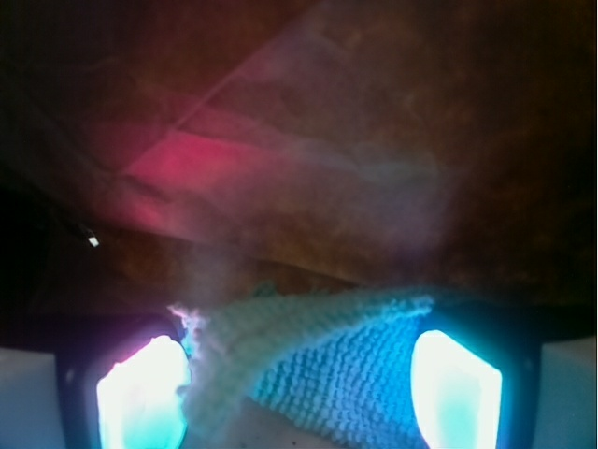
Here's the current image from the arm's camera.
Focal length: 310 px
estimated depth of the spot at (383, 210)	8 cm
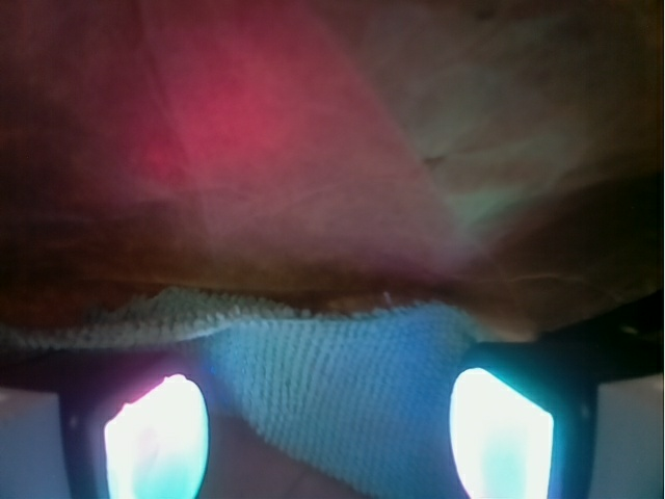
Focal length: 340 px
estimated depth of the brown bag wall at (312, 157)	7 cm
